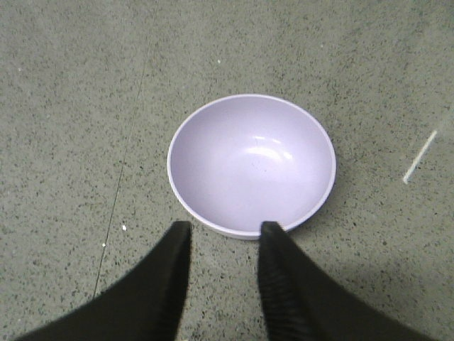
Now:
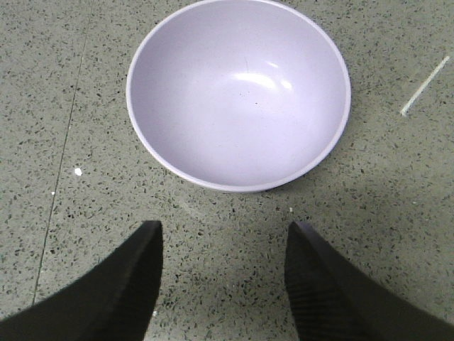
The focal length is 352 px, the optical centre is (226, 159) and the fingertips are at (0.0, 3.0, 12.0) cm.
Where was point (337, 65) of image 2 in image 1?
[324, 140]
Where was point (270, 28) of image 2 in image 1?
[273, 114]
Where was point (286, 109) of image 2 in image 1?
[288, 175]
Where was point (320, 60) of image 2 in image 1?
[311, 137]
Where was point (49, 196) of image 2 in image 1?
[100, 247]
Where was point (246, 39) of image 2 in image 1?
[255, 123]
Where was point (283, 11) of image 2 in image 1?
[281, 103]
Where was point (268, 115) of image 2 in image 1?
[274, 179]
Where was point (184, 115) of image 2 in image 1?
[208, 180]
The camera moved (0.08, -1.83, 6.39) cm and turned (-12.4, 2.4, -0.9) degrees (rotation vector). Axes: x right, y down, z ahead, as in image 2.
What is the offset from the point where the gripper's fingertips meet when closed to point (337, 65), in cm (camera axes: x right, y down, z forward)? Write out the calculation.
In image 1: (324, 140)
Lens distortion: small
Without the rotation = (324, 140) rotated by (12.4, -2.4, 0.9) degrees = (312, 64)
Shift in x = 312 - 337 = -25 px
Pixels from centre = 312 - 226 = 86 px
Depth = (focal length * move right - pixels from centre * move ahead) / shift = (352 * 0.08 - 86 * 6.39) / (-25) = (28.16 - 549.54) / (-25) = -521.38 / (-25) = 20.9 cm
Right of the camera = (x - centre x) * depth / focal length = (337 - 226) * 20.9 / 352 = 6.6 cm
Down from the camera = (y - centre y) * depth / focal length = (65 - 159) * 20.9 / 352 = -5.6 cm
Offset = (right, down, depth) - fingertips = (6.6, -5.6, 20.9) - (0.0, 3.0, 12.0) = (6.6, -8.6, 8.9) cm
Would the fingertips close on that exact spot? no
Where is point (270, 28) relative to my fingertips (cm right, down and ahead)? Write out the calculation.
In image 1: (273, 114)
Lens distortion: small
Without the rotation = (273, 114) rotated by (12.4, -2.4, 0.9) degrees = (261, 34)
Shift in x = 261 - 270 = -9 px, too small to triangulate
Estimated depth ≈ 24.4 cm
Right of the camera = (x - centre x) * depth / focal length = (270 - 226) * 24.4 / 352 = 3.0 cm
Down from the camera = (y - centre y) * depth / focal length = (28 - 159) * 24.4 / 352 = -9.1 cm
Offset = (right, down, depth) - fingertips = (3.0, -9.1, 24.4) - (0.0, 3.0, 12.0) = (3.0, -12.1, 12.4) cm
Would the fingertips close on that exact spot? no
